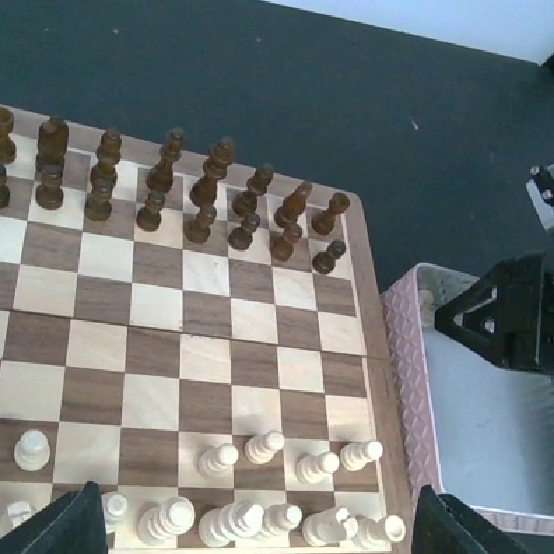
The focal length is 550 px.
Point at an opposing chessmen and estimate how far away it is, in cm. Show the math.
Pixel: (326, 259)
Endpoints: (317, 272), (339, 239)
Apparent size = √((339 − 317)² + (272 − 239)²) = 40 px
Physical size ≈ 2.7 cm
Depth = focal length × physical size / apparent size = 550 × 2.7 / 40 = 37.1 cm
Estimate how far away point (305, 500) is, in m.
0.304
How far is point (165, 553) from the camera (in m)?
0.265
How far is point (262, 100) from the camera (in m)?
0.475
